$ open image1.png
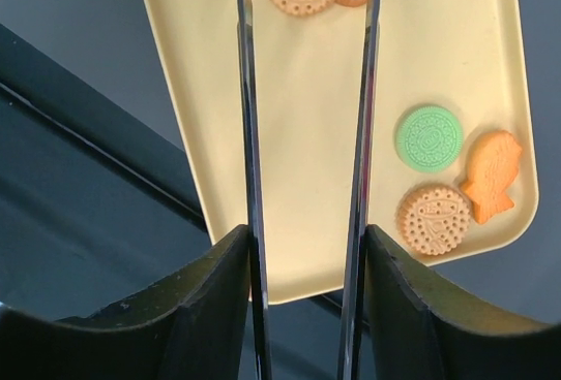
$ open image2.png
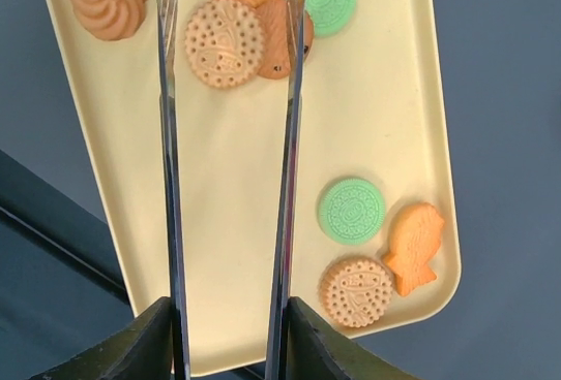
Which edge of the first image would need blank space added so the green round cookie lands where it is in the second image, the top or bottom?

Top.

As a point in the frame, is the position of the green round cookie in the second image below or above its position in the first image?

Below.

